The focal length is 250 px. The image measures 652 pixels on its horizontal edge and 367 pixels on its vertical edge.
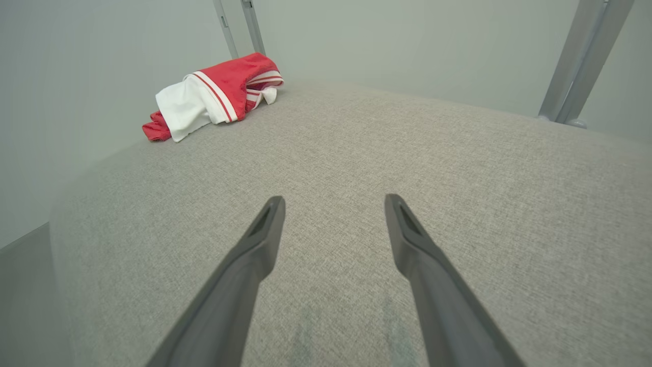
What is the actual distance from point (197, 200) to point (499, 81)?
2.127ft

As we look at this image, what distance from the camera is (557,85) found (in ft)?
1.61

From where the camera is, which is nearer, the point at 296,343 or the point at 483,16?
the point at 296,343

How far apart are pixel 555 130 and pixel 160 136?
520 millimetres

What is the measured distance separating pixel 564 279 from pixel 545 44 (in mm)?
544

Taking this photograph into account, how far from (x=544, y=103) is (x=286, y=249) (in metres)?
0.64

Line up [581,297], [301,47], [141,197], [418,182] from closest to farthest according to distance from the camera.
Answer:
[581,297] < [418,182] < [141,197] < [301,47]

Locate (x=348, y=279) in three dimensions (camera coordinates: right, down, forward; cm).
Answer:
(1.6, 6.3, 16.2)

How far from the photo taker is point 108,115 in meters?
0.75

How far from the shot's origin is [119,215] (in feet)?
0.87

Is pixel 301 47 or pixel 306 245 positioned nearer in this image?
pixel 306 245

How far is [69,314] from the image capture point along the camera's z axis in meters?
0.20

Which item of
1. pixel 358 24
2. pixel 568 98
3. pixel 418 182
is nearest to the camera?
pixel 418 182

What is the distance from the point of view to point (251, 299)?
0.07 metres

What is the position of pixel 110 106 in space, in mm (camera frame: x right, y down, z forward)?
(-657, -231, 749)

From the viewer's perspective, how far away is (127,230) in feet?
0.81

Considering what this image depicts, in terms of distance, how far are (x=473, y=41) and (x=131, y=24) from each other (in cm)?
93.0

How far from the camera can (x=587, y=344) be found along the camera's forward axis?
11.4 cm

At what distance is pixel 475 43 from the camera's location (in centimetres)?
54.1

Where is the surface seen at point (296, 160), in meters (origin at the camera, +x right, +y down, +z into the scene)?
(-0.031, -0.023, 0.272)

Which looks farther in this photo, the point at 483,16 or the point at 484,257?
the point at 483,16

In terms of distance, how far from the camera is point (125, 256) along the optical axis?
8.79 inches

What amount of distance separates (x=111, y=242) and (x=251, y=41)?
0.99m
